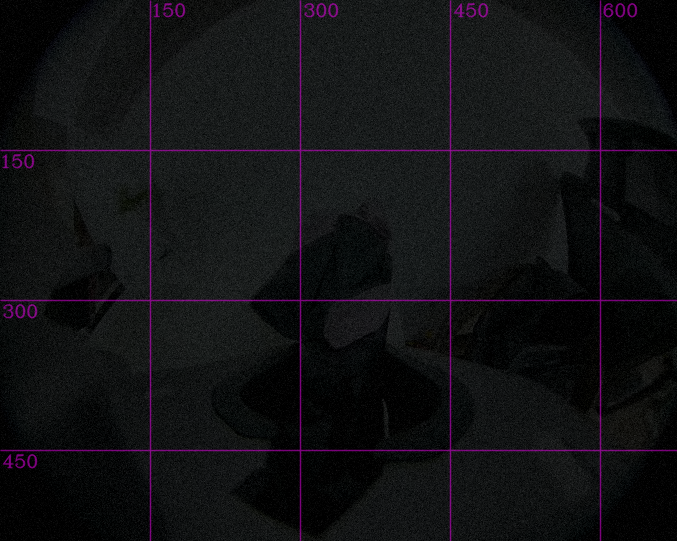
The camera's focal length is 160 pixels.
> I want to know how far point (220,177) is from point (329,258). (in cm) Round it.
43
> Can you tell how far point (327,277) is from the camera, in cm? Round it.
11
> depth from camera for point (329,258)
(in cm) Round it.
11
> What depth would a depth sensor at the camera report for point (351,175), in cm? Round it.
31
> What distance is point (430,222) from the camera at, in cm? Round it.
36
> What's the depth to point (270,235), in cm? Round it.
34
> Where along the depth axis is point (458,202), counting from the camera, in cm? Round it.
32
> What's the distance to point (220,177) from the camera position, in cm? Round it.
32
